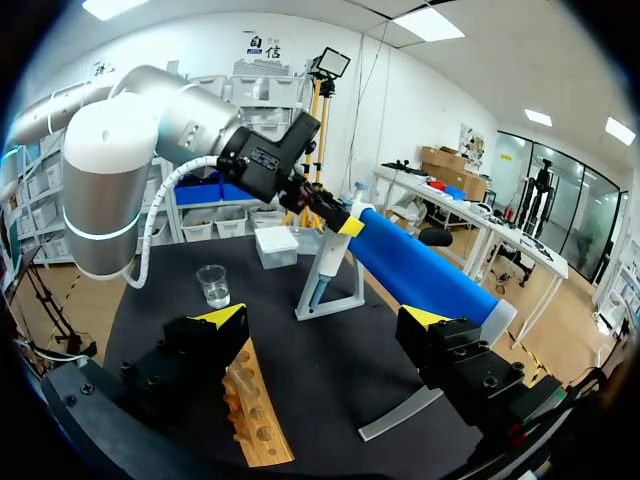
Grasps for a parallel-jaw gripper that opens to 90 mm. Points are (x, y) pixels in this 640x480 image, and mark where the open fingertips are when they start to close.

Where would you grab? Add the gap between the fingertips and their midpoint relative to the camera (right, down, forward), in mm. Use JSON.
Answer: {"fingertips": [[196, 288], [232, 279]], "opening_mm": 88, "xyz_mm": [-243, 111, 412]}

